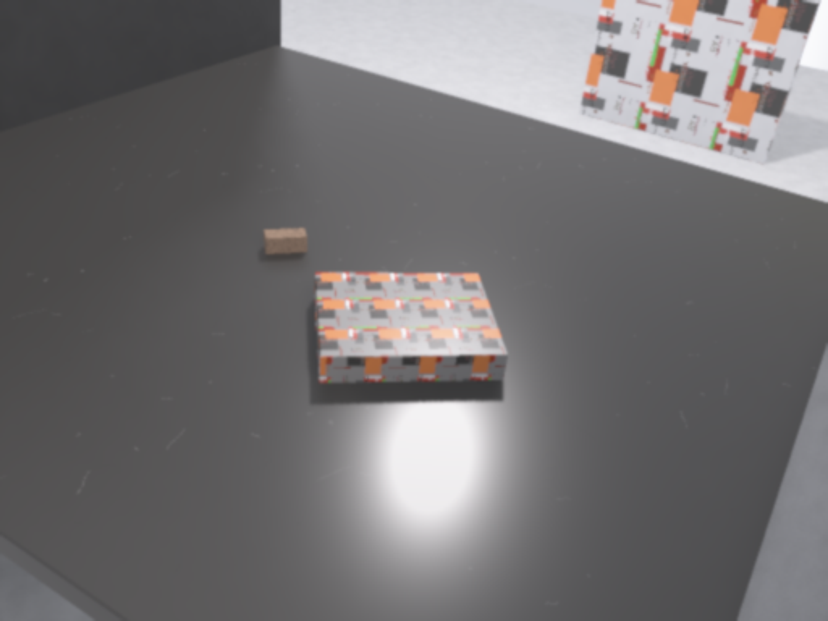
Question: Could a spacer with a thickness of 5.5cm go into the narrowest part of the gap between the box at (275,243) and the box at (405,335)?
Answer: yes

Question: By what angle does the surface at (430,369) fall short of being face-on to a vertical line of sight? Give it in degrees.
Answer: 90

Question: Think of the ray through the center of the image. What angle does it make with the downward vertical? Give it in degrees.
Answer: 56

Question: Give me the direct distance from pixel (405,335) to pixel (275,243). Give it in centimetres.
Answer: 25.8

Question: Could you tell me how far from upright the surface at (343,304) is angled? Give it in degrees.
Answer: 90

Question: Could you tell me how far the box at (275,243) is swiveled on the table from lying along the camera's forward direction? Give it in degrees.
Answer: 72

